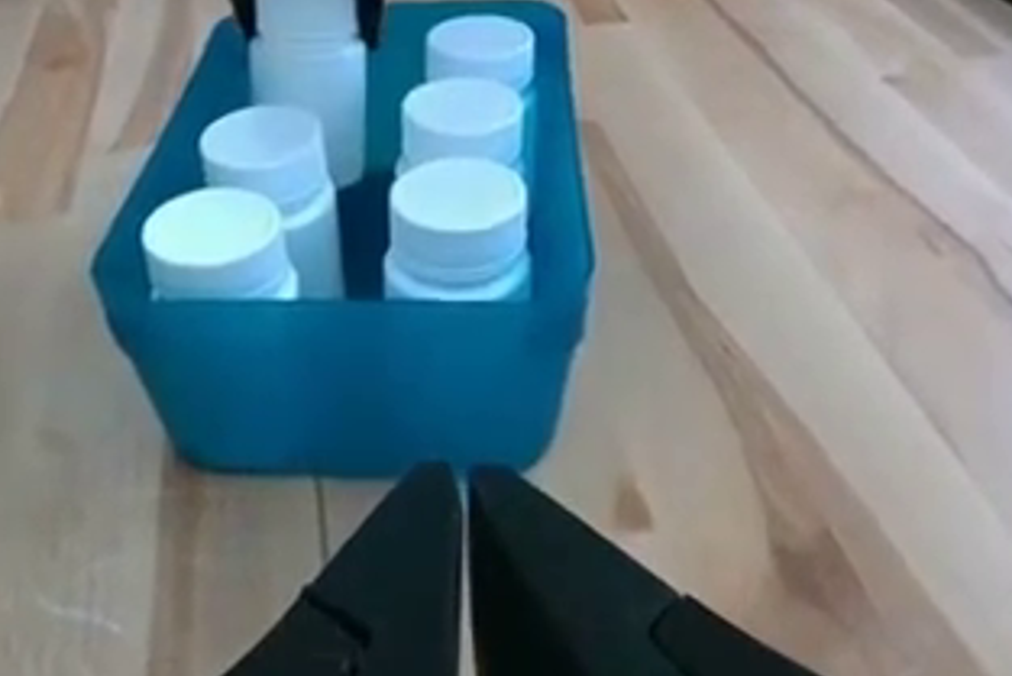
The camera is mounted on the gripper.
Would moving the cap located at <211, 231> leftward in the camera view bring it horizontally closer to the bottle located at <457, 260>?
No
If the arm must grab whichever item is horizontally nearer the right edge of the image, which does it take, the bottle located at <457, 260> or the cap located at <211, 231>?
The bottle
